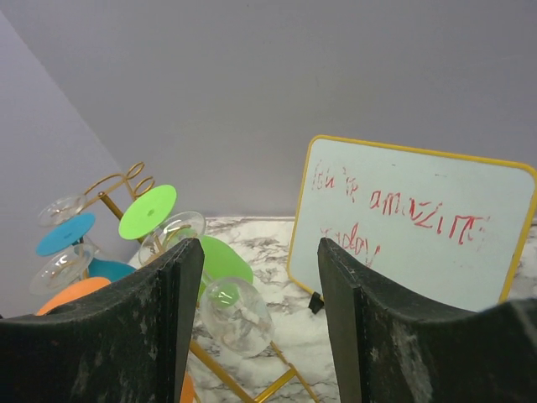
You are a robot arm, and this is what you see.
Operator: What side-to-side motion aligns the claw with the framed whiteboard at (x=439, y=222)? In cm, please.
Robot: right: 22.5
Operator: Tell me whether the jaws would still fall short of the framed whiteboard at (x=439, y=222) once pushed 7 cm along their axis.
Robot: Yes.
